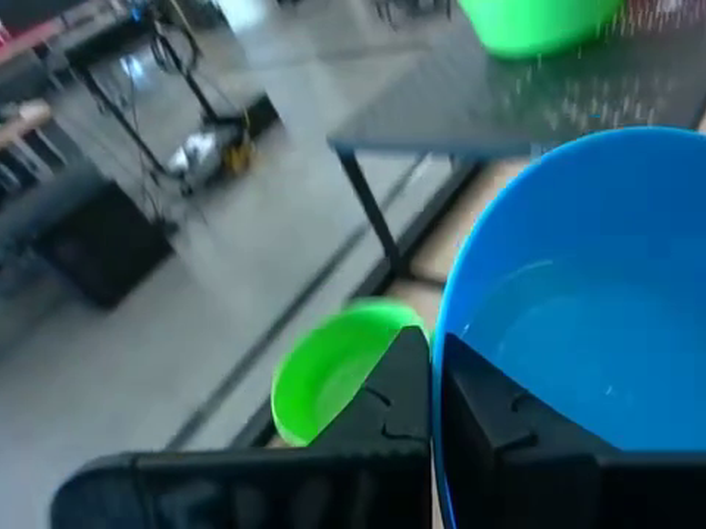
depth of the green bowl at (536, 22)
Roughly is fine.
Answer:
Roughly 0.3 meters.
Which is closer to the camera if you compare point (499, 497) and point (290, 75)?
Answer:
Point (499, 497).
Depth check: which is nearer the camera, point (215, 184) or point (646, 244)?
Answer:
Point (646, 244).
how much further back is point (318, 58) compared to point (144, 337)
Roughly is fine.
Answer:
Roughly 1.9 meters.
what's the real distance the green bowl at (536, 22) to point (437, 378)
Roughly is fine.
Answer:
Roughly 0.3 meters.
Based on this photo, what's the distance between point (144, 337) and point (499, 497)? Roughly is fine.
Answer:
Roughly 2.3 meters.
